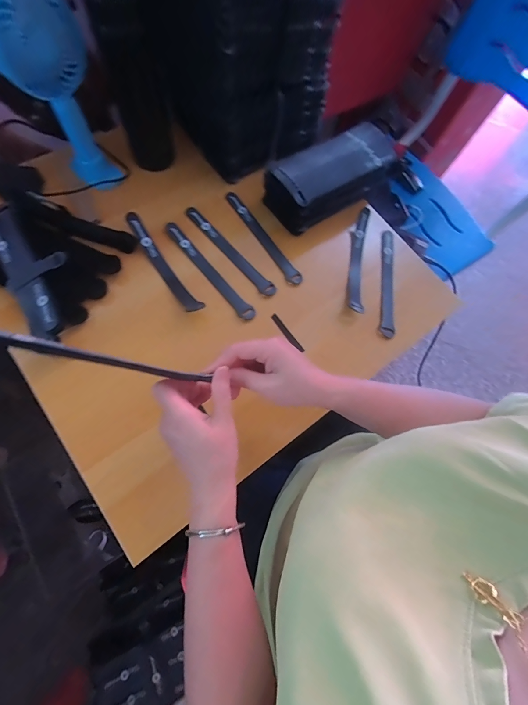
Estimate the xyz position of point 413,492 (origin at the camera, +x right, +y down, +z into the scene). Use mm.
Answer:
(106, 100, 220)

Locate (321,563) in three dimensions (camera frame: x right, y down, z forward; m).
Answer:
(0.037, 0.138, 0.202)

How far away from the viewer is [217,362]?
0.298 meters

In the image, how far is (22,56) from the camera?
36.6cm

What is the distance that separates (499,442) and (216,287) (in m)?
0.380

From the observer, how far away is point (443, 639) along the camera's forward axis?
165mm

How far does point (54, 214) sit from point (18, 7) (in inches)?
8.37

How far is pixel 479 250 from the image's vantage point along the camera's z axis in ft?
2.442

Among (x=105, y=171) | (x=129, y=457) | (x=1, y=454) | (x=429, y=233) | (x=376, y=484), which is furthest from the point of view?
(x=1, y=454)

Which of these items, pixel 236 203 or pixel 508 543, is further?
pixel 236 203

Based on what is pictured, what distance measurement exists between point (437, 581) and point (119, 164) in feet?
2.212

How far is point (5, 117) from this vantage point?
48.5cm

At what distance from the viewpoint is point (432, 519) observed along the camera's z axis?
0.209 metres

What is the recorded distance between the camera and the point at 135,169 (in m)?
0.528

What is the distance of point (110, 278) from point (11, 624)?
2.969ft

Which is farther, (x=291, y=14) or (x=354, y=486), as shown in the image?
(x=291, y=14)

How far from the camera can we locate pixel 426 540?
8.04 inches

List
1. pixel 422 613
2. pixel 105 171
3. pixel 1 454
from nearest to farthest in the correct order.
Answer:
1. pixel 422 613
2. pixel 105 171
3. pixel 1 454

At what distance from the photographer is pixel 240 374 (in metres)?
0.307

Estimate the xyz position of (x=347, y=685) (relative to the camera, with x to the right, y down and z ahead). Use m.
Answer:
(0.042, 0.168, 0.156)

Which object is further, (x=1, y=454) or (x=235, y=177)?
(x=1, y=454)

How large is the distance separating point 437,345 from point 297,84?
970 mm

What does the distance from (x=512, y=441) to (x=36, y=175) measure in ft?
2.306
